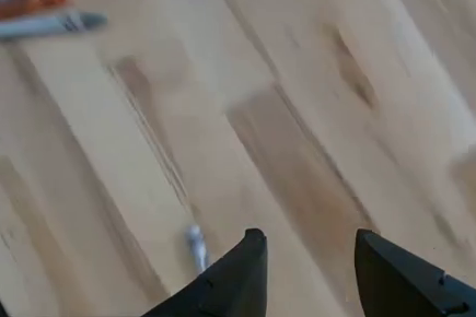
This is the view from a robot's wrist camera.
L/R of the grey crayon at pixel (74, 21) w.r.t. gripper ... Left.
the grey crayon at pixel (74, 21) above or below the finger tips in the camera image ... Above.
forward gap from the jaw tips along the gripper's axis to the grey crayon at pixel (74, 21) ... 15.0 cm.
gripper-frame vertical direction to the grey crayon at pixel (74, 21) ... Up.
